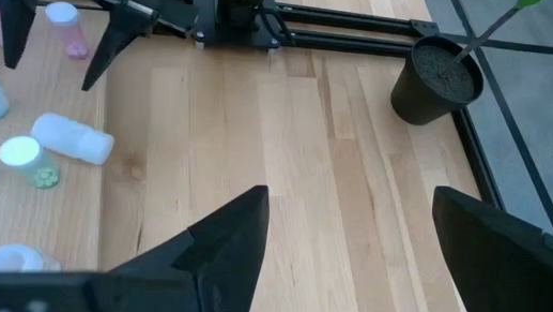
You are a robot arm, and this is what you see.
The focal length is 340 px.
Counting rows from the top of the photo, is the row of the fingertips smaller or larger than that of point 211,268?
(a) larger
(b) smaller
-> b
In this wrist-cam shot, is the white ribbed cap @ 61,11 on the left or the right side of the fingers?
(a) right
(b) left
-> b
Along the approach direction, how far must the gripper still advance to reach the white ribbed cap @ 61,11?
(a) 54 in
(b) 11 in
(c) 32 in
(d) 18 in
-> b
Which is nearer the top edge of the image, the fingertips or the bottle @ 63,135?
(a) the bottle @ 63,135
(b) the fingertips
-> a
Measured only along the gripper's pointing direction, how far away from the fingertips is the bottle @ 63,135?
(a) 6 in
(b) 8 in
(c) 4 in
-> b
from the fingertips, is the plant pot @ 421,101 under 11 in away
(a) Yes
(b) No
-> b
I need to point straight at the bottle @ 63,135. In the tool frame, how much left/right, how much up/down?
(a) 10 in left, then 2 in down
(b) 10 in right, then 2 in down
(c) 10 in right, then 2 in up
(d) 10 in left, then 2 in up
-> a
